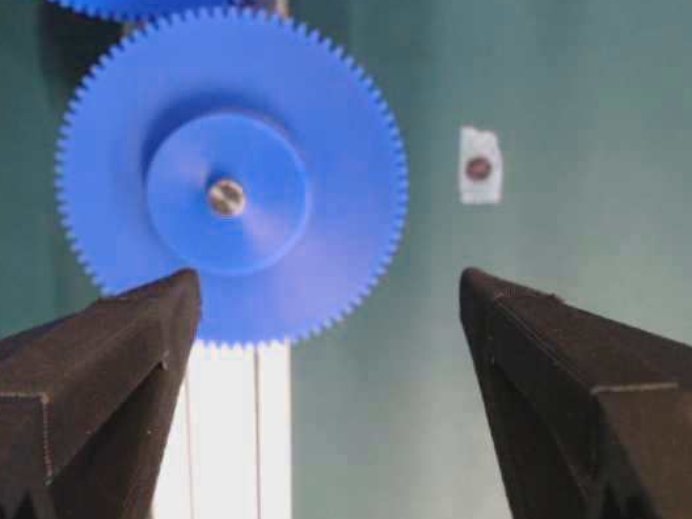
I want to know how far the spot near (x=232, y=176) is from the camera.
29.0 cm
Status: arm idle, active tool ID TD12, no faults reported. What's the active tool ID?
TD12
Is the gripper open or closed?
It's open.
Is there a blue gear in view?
Yes, a blue gear is in view.
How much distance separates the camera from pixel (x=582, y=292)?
38.7 cm
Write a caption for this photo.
A large blue gear sits on a green surface beyond a gripper's dark, open fingers.
